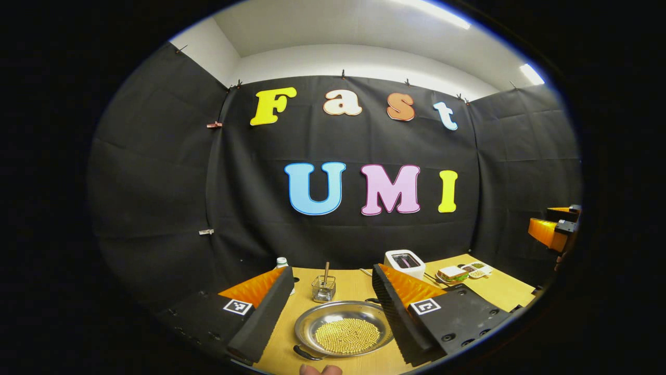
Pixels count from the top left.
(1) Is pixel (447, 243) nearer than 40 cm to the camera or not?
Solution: No.
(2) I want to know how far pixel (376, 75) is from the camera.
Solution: 99.2 cm.
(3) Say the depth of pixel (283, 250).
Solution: 87.7 cm.
